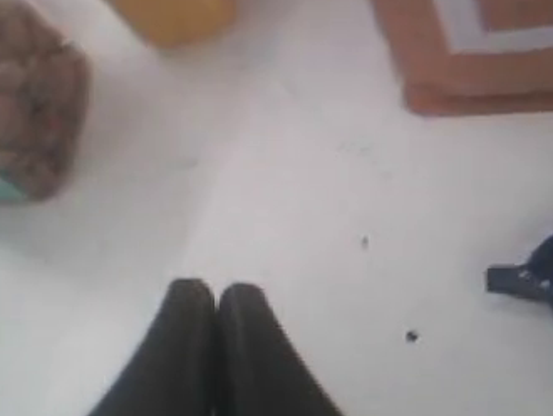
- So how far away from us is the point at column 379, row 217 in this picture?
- It's 34.7 centimeters away.
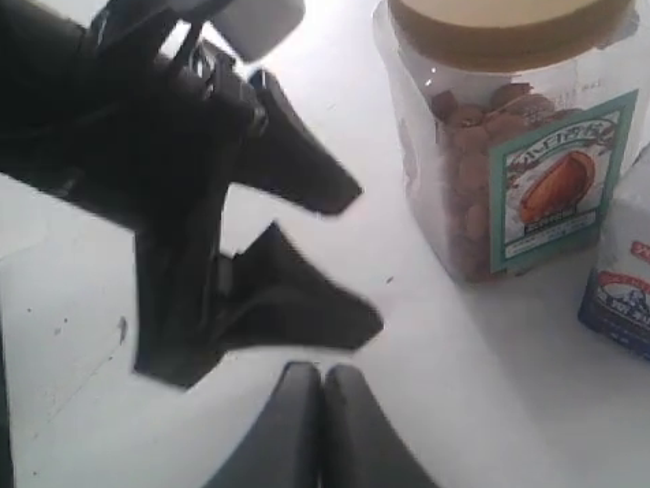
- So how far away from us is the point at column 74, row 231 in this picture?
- It's 43.9 centimeters away.
